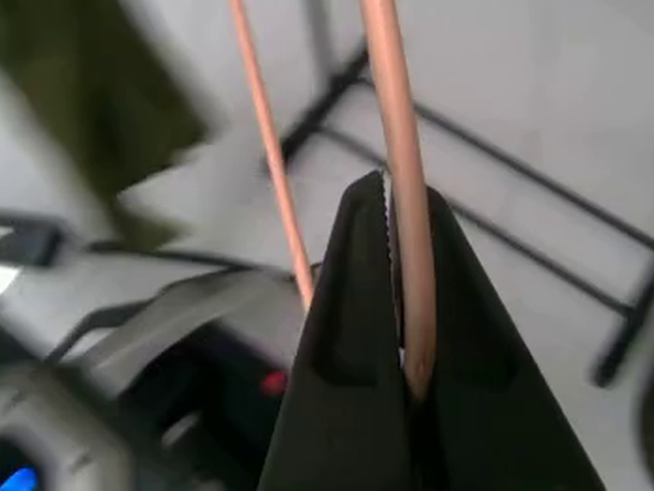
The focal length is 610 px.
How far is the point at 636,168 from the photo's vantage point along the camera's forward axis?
1.18m

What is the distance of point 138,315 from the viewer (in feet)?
2.98

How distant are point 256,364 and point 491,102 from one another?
2.444 feet

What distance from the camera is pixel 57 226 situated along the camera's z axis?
1206 mm

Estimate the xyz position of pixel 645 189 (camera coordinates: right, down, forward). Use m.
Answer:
(0.614, -0.109, 1.167)

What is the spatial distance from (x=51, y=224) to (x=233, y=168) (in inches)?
14.50

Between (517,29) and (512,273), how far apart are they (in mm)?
554

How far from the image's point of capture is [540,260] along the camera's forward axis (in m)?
1.14

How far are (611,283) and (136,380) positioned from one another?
832 millimetres

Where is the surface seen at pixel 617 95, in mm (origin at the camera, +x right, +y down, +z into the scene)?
(597, -310, 1236)

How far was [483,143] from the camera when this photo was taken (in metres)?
1.22

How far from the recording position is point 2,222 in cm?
120.3

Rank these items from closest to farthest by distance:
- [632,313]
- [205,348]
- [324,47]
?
[205,348]
[632,313]
[324,47]

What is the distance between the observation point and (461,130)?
1.24 m

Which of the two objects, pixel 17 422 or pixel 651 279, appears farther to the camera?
pixel 651 279

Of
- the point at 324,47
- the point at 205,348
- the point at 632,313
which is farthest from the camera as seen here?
the point at 324,47

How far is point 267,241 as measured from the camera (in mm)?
1200

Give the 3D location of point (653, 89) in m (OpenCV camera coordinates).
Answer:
(0.671, -0.321, 1.232)

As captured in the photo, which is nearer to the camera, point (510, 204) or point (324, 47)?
point (510, 204)

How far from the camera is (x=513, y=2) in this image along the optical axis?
4.360ft

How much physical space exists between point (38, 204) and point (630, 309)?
1161 mm

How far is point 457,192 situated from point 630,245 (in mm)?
332

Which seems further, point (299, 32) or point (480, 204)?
point (299, 32)
